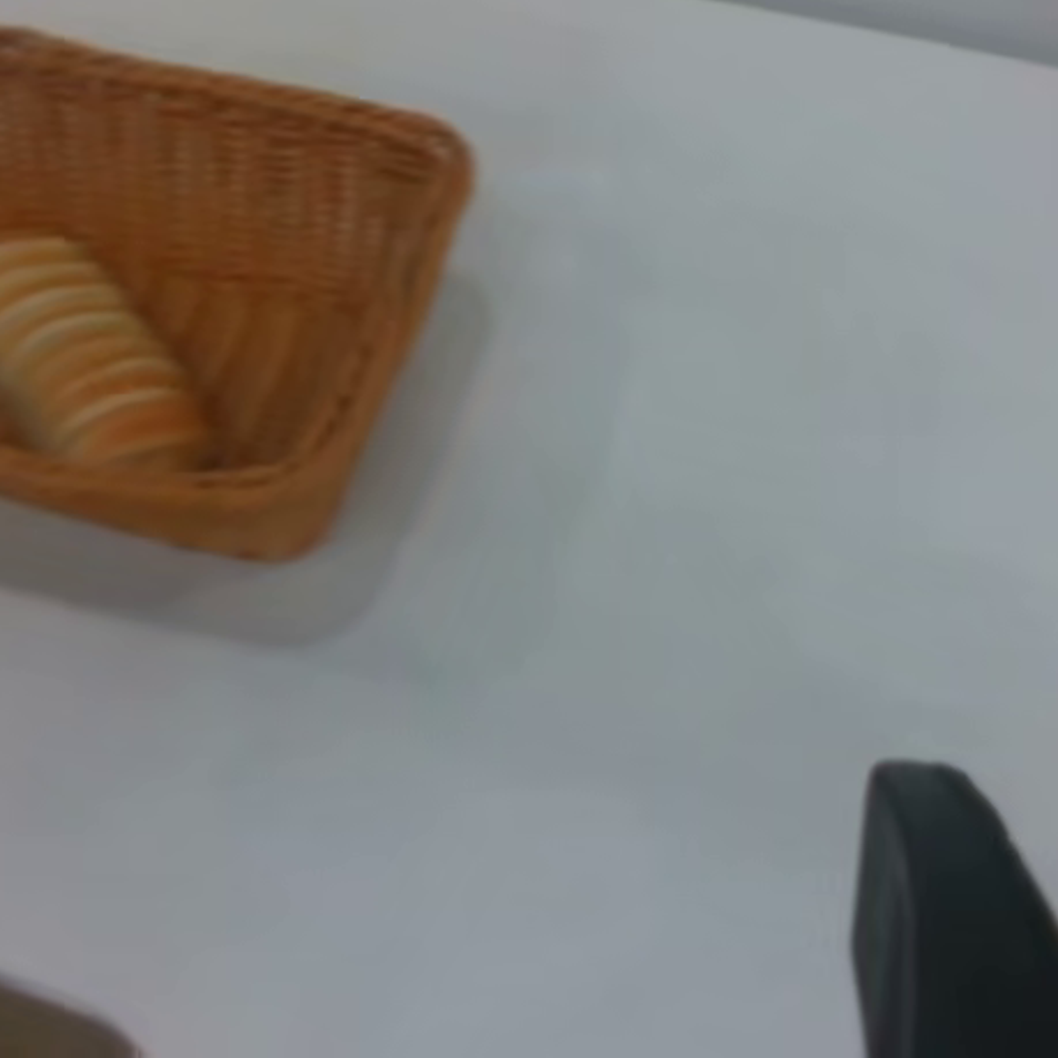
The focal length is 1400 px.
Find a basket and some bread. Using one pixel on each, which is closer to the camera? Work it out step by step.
Basket: pixel (273, 222), depth ≈ 59.2 cm
Bread: pixel (95, 390), depth ≈ 51.0 cm
Comparison: 51.0 < 59.2
Closer: bread
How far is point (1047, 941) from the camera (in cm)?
9.2
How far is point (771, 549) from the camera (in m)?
0.55
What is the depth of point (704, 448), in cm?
57.3
